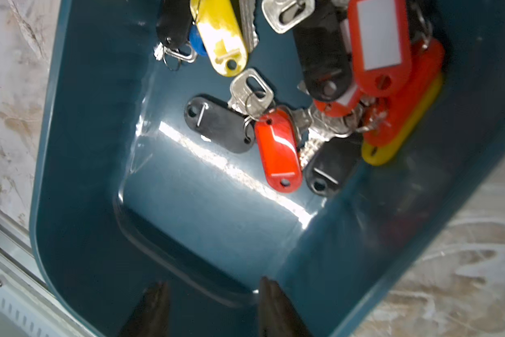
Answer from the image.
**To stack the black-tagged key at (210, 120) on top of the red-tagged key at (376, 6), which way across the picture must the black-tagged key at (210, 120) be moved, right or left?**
right

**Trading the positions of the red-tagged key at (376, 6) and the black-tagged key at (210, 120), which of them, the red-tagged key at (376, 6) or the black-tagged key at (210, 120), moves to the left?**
the red-tagged key

